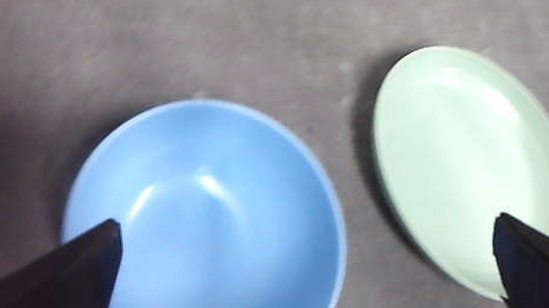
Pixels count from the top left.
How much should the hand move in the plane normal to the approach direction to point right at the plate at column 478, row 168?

Right by 0.132 m and down by 0.128 m

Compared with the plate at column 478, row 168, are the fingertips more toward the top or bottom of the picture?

Bottom

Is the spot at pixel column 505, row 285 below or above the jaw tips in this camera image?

Below

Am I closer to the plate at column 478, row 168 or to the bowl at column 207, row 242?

The bowl

